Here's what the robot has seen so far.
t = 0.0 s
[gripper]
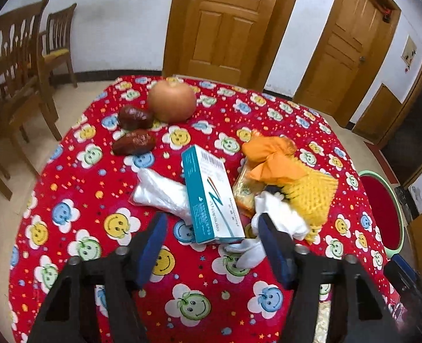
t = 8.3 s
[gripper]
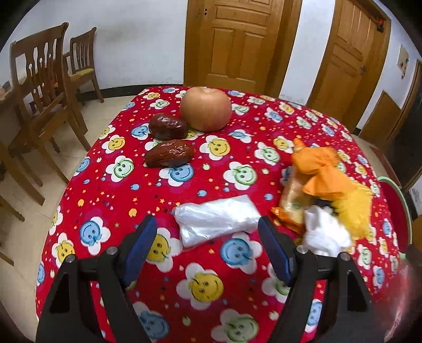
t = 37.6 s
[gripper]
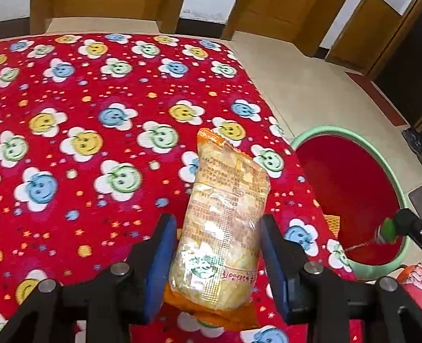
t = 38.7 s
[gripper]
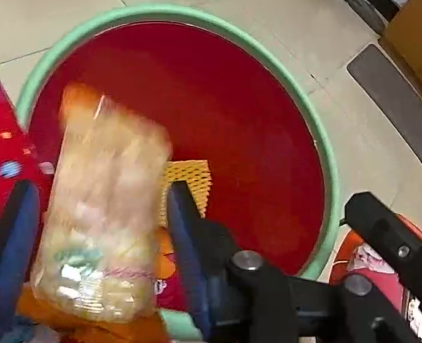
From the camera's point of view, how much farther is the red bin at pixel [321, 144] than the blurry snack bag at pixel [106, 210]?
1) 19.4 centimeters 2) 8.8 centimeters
1
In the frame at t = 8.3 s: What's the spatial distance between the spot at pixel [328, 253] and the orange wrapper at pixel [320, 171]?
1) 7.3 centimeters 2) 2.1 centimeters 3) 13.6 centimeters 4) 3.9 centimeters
1
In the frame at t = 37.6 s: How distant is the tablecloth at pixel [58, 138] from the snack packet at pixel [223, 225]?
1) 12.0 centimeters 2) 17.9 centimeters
2
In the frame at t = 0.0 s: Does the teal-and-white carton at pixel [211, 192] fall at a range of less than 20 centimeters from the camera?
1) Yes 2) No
1
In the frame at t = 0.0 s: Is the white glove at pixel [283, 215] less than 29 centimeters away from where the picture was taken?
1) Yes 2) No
1
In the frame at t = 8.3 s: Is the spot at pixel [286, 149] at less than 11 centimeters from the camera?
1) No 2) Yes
1
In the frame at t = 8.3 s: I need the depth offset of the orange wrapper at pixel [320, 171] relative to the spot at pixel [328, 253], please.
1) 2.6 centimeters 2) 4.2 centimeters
1
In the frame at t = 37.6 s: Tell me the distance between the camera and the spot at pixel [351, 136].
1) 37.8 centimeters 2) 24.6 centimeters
1
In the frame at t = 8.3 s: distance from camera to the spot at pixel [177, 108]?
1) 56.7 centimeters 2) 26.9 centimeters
2
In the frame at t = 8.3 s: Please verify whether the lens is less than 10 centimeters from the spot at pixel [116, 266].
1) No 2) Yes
2
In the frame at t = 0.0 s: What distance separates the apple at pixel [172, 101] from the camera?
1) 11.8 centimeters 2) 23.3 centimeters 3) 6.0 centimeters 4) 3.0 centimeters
2
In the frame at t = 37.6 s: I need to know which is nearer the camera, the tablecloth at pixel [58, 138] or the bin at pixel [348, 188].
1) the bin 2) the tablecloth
2
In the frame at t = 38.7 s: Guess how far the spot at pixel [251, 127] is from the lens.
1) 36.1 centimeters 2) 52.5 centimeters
1
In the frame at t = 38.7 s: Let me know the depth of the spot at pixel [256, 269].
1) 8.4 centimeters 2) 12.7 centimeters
1
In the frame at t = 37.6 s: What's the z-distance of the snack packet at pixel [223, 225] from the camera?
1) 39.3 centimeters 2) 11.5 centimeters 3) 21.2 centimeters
2
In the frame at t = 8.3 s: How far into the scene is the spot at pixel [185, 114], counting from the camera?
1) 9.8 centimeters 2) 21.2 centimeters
2
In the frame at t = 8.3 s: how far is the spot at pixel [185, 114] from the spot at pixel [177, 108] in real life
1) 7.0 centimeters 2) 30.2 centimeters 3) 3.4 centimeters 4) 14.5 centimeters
1
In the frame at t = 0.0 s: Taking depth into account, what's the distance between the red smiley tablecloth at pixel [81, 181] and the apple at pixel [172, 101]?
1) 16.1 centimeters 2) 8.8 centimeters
1
